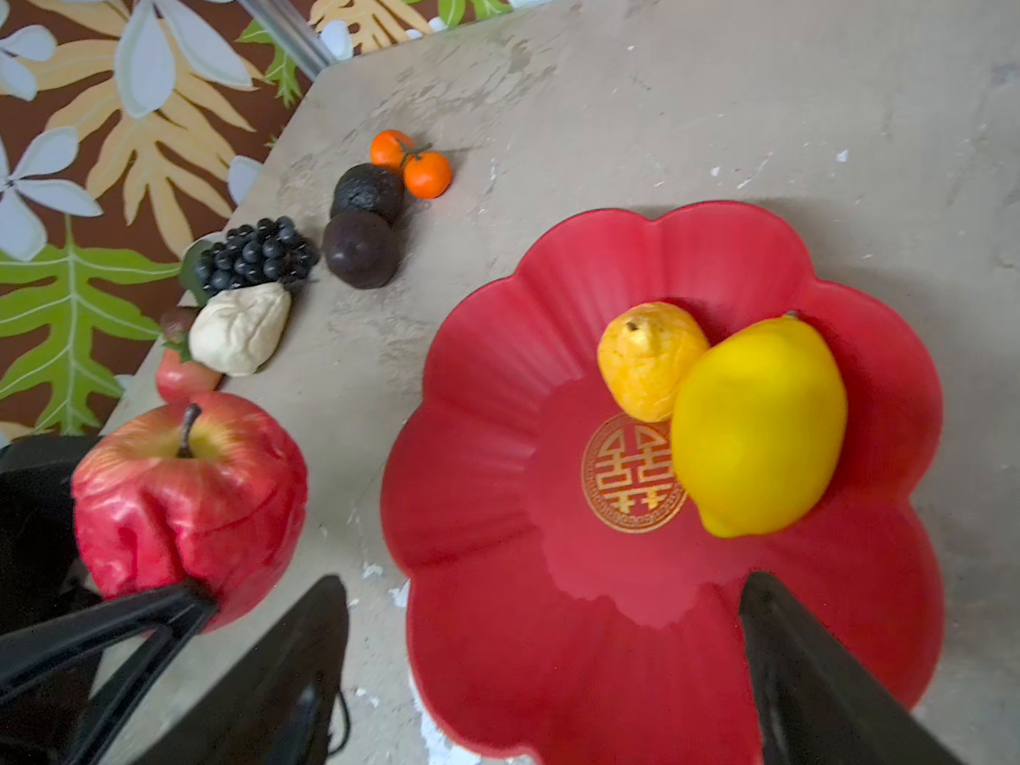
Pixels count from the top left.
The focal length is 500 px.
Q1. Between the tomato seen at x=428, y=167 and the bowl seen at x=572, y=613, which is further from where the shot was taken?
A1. tomato

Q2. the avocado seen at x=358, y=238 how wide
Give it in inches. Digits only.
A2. 2.4

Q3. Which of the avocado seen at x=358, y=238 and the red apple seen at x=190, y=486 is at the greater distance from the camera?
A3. avocado

